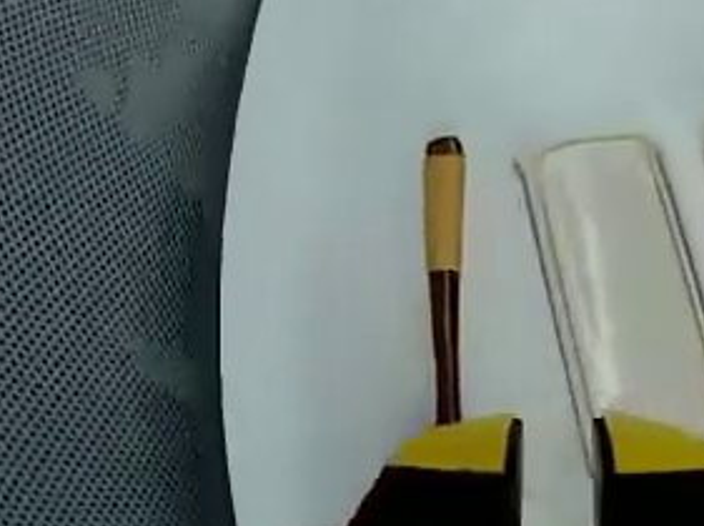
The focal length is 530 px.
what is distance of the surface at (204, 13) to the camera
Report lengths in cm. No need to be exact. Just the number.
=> 26
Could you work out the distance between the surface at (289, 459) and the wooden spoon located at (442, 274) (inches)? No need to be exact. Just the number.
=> 4
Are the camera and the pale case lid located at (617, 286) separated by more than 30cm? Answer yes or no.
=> no
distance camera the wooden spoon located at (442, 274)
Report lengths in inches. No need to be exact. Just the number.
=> 7
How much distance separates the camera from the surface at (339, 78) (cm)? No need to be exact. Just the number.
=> 23
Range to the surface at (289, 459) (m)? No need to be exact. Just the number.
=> 0.19
